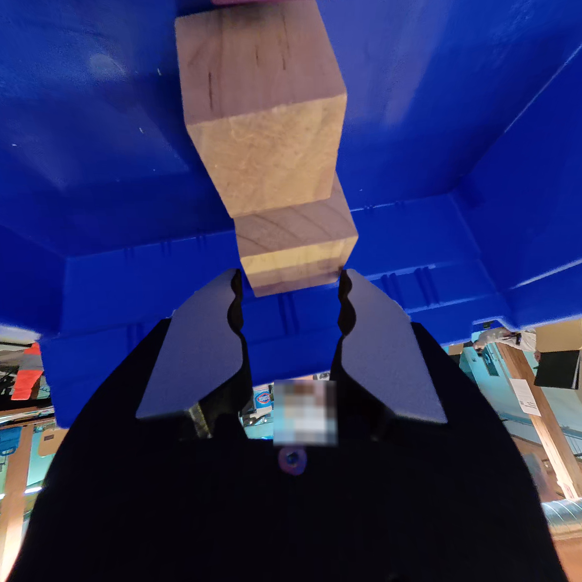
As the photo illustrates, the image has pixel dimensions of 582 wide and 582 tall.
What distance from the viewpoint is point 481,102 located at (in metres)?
0.112

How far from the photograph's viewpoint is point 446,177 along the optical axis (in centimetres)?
15.7

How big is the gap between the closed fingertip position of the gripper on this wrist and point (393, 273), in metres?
0.070

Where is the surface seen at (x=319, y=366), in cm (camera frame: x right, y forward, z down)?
(1.7, 14.6, 4.5)

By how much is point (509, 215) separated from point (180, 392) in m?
0.186

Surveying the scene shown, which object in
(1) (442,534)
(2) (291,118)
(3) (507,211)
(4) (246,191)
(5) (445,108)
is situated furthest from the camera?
(3) (507,211)

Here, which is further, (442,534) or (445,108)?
(445,108)

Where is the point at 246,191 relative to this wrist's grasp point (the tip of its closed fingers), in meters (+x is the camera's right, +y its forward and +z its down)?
(-0.016, -0.061, -0.023)

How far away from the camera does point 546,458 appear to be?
13.291 feet

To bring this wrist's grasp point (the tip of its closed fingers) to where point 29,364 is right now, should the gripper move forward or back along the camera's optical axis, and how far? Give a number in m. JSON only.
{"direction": "forward", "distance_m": 0.824}

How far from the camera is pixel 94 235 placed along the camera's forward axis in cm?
14.2

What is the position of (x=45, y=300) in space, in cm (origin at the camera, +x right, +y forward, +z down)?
(-13.9, 13.9, 0.5)

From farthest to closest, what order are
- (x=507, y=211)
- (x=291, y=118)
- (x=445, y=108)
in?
(x=507, y=211), (x=445, y=108), (x=291, y=118)

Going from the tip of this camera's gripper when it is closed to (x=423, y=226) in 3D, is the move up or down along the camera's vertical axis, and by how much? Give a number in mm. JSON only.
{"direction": "up", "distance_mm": 34}

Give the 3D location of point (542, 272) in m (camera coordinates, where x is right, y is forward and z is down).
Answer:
(0.135, 0.131, -0.010)

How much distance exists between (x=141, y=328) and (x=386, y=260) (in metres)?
0.161

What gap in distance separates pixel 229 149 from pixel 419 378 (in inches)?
3.26

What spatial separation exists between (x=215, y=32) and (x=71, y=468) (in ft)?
0.356

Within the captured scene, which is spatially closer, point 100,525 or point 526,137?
point 100,525

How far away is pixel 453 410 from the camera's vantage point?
6.2 cm

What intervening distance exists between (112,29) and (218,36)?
0.102ft

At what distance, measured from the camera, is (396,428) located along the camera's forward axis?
0.061 metres

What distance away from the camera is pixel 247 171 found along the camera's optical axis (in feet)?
0.242

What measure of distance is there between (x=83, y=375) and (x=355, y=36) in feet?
0.667

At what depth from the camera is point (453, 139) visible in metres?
0.129

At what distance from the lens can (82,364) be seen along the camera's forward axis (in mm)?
143
